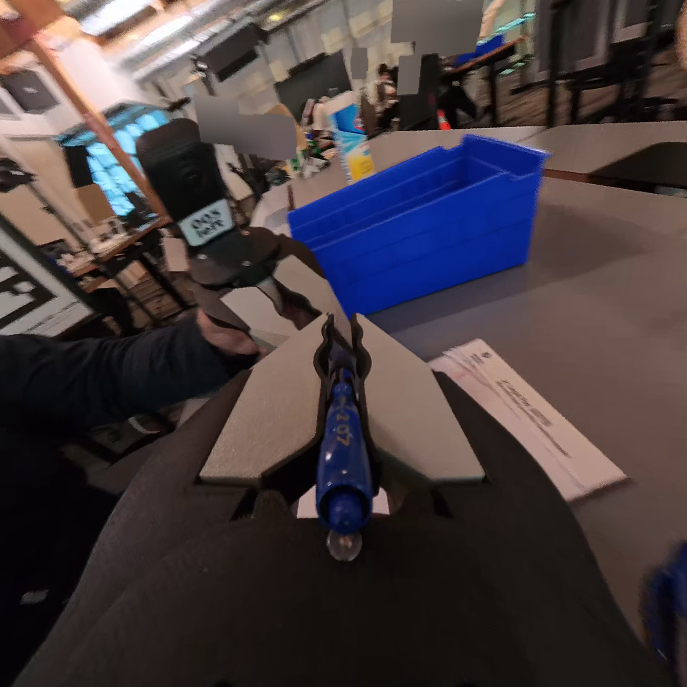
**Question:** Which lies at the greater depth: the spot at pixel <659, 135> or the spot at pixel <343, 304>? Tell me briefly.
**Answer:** I think the spot at pixel <659, 135>.

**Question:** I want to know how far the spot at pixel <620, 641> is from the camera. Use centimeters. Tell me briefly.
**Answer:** About 4.3 centimeters from the camera.

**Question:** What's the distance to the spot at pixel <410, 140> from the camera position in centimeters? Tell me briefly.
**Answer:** 109.1 centimeters from the camera.

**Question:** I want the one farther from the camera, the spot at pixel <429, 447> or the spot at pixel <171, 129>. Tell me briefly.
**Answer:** My answer is the spot at pixel <171, 129>.

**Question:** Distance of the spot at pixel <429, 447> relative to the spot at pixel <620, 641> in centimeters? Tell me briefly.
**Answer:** ~3.9 centimeters

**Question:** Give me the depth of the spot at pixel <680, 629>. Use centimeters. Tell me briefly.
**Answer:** Roughly 10.9 centimeters from the viewpoint.

